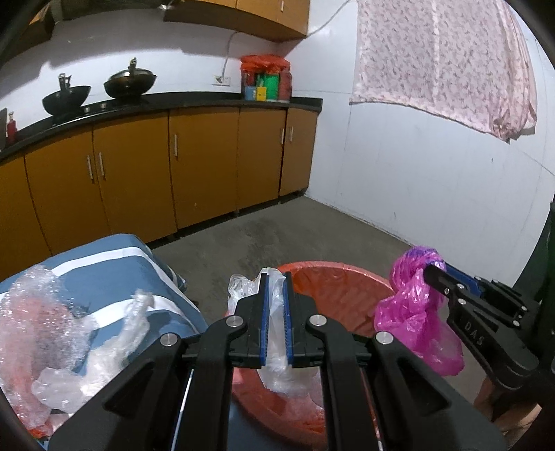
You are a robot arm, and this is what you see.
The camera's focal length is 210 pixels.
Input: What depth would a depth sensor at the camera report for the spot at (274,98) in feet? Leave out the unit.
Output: 5.0
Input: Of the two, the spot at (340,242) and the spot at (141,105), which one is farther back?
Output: spot at (340,242)
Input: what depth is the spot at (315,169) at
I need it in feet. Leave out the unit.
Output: 5.6
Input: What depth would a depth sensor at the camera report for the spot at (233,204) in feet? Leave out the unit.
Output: 4.4
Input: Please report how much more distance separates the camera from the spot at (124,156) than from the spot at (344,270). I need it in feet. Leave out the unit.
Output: 1.3
